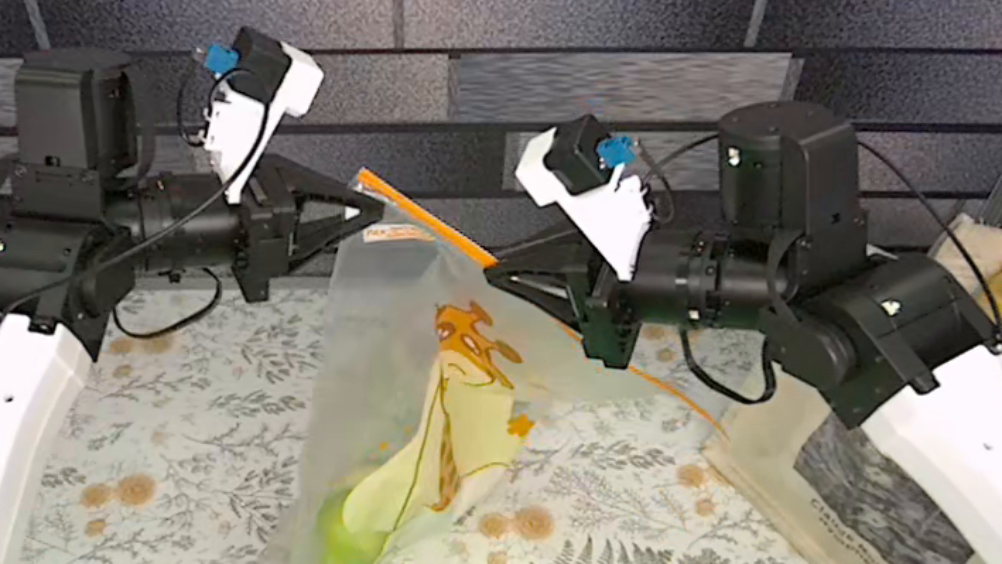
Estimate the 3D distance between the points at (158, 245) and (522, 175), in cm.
21.4
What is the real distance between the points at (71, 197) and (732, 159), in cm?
35.3
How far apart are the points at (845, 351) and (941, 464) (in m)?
0.070
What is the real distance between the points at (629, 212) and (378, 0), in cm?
53.0
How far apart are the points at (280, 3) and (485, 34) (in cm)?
20.4
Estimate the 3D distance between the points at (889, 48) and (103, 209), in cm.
84.3
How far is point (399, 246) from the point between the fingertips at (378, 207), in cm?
3.1
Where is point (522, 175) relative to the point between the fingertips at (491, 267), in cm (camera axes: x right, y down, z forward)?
1.1, -4.1, -10.1
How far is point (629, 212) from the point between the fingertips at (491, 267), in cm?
12.5
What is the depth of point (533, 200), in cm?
57.9
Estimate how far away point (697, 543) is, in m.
1.010
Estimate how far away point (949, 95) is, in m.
1.080
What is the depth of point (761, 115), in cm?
55.1
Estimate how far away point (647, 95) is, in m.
1.079
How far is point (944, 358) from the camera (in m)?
0.492
